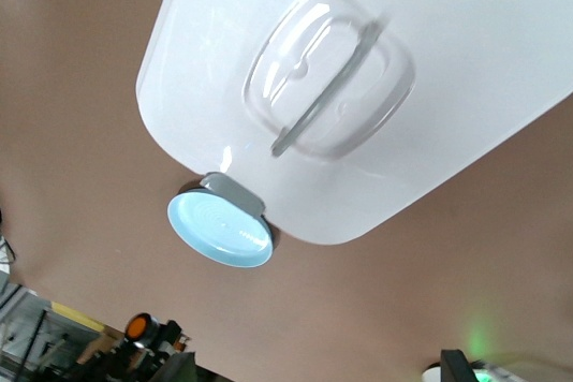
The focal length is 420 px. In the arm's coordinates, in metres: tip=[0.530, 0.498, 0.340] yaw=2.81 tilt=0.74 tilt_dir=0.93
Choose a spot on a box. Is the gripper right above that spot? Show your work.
Box: pixel (429, 68)
Going straight down, the gripper lands at: (398, 103)
Error right in the picture ~ 0.017 m
Error up in the picture ~ 0.029 m
Picture right, in the arm's axes = (cos(yaw), sin(yaw)) = (cos(2.81), sin(2.81)) = (-0.946, 0.326)
Picture up, in the arm's axes = (-sin(yaw), cos(yaw)) = (-0.326, -0.946)
Move = error right * picture right + error up * picture up = 0.017 * (-0.946, 0.326) + 0.029 * (-0.326, -0.946) = (-0.026, -0.022) m
Goal = tip + move = (0.530, 0.498) + (-0.026, -0.022) = (0.504, 0.476) m
Distance to move = sqrt((-0.026)**2 + (-0.022)**2) = 0.034 m
Lined up (within 0.02 m)? 0.034 >= 0.02, so no
